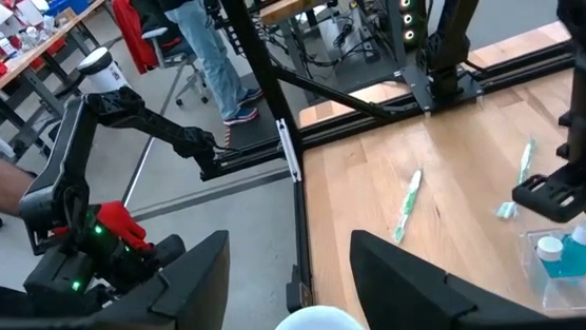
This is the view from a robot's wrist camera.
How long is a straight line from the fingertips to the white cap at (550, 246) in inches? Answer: About 17.6 in.
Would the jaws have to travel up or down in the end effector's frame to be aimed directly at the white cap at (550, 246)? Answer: Down.
